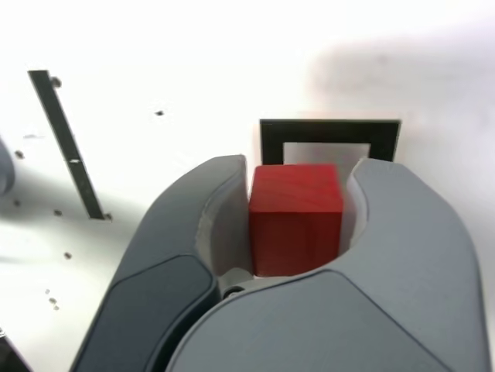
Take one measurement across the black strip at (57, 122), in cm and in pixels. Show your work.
True size ≈ 14.7 cm
Edge pixels: (37, 70), (96, 218)
Apparent size = sqrt((96 - 37)^2 + (218 - 70)^2) = 159 px
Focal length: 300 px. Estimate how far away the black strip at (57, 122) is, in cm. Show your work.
Depth = focal length * true size / apparent size = 300 * 14.7 / 159 = 27.7 cm
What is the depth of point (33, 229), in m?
0.351
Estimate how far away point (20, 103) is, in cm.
26.3
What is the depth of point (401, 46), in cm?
18.1
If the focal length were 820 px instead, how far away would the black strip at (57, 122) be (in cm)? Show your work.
Depth = focal length * true size / apparent size = 820 * 14.7 / 159 = 75.8 cm
